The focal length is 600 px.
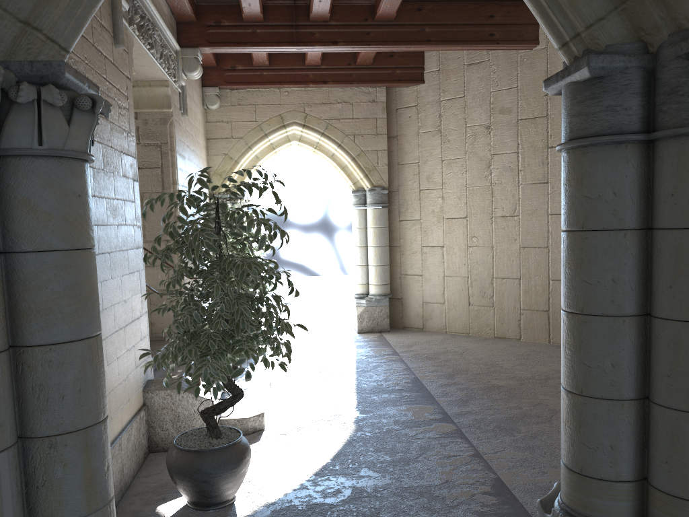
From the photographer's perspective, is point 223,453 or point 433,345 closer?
point 223,453

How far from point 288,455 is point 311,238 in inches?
228

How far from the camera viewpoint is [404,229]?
7353 millimetres

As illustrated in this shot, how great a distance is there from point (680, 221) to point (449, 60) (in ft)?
19.0

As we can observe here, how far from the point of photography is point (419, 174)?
7133 mm

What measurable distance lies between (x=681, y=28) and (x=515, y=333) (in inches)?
210

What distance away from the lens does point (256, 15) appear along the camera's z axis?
5158 mm

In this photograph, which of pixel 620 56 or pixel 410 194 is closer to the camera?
pixel 620 56

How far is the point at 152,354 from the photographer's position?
4.49 m

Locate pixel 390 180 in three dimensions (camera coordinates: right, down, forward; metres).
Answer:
(0.57, -1.32, 7.40)

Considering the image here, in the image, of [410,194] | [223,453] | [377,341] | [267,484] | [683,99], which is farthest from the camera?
[410,194]

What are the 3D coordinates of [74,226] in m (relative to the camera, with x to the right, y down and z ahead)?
(-0.68, -0.15, 1.51)

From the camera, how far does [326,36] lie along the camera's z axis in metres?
5.38

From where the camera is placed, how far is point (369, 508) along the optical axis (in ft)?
9.17

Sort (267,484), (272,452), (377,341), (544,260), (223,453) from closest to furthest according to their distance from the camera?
(223,453) → (267,484) → (272,452) → (544,260) → (377,341)

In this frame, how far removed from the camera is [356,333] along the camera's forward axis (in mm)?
7308

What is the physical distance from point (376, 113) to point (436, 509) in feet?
17.4

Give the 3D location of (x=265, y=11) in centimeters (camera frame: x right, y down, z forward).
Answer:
(-70, -244, 531)

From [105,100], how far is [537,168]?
540 cm

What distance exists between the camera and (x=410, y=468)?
323 centimetres

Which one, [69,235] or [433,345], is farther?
[433,345]

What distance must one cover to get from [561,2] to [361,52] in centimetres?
519

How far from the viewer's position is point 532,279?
6.38m
